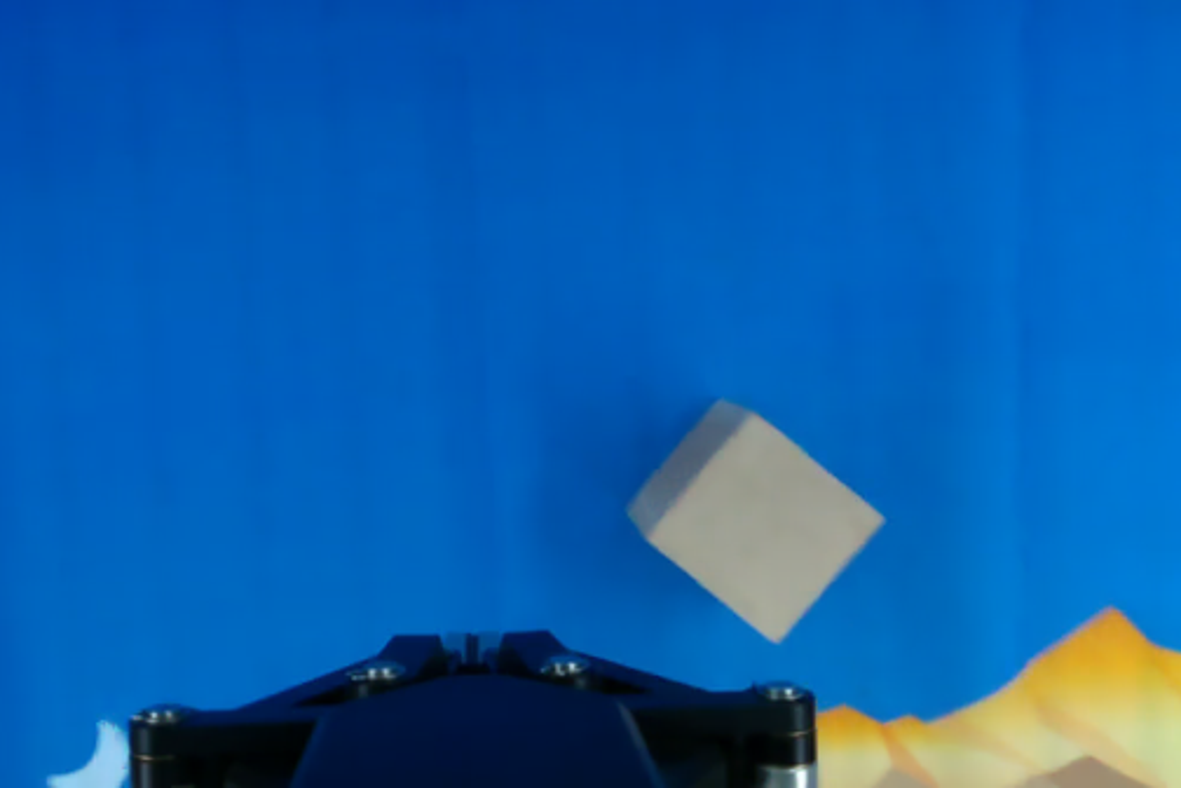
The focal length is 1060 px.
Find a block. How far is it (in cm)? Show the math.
Pixel: (748, 517)
Edge pixels: (673, 453), (831, 583)
Apparent size = sqrt((831 - 673)^2 + (583 - 453)^2) = 205 px
Real size: about 7.3 cm
Depth = focal length * real size / apparent size = 1060 * 7.3 / 205 = 37.7 cm
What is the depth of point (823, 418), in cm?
42.7
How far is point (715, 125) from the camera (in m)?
0.421
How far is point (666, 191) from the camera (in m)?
0.423
